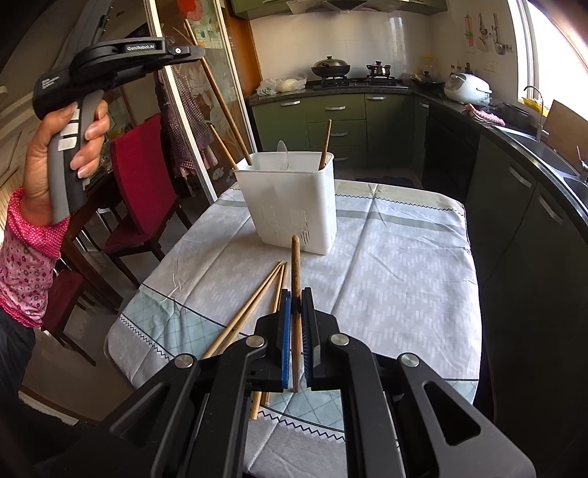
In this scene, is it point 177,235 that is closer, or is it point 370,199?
point 370,199

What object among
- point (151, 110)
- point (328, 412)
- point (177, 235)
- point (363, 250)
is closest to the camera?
point (328, 412)

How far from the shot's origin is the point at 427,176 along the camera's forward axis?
4.492 feet

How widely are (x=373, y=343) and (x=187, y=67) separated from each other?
126.0 centimetres

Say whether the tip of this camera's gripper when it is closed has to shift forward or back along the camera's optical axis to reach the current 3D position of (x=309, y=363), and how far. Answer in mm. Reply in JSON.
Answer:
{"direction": "back", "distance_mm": 55}

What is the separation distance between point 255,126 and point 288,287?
1.710 metres

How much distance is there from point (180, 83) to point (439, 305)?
1.189 meters

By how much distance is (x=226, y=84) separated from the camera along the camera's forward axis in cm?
117.3

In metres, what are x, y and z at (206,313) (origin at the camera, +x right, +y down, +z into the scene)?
(-0.137, 0.112, 0.333)

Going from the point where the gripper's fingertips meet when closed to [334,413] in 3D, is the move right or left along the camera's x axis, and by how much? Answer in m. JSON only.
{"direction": "right", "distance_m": 0.047}

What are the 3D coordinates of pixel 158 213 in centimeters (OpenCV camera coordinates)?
(-77.0, -16.9, 113.8)

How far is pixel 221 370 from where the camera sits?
0.065m

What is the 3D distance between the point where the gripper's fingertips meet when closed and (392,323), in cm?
20.4

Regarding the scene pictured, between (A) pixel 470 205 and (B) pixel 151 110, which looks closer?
(A) pixel 470 205

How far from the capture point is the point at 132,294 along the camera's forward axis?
4.418 feet

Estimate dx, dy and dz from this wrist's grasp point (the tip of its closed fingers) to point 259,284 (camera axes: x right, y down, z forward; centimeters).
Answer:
(-5.3, 3.0, 22.9)

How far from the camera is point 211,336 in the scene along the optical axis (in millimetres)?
302

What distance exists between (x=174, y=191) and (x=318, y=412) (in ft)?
4.755

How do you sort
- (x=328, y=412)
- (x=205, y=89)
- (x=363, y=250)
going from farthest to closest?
(x=205, y=89) > (x=363, y=250) > (x=328, y=412)

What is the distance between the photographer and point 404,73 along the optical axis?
1.485m

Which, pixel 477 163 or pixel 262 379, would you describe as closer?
pixel 262 379

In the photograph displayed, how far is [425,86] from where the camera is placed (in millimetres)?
1222

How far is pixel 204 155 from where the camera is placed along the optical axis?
118.7 cm

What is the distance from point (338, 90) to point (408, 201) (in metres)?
1.377

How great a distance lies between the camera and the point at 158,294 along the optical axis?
1.231ft

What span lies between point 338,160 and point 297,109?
551 millimetres

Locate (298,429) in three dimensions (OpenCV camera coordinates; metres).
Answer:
(0.008, 0.213, 0.193)
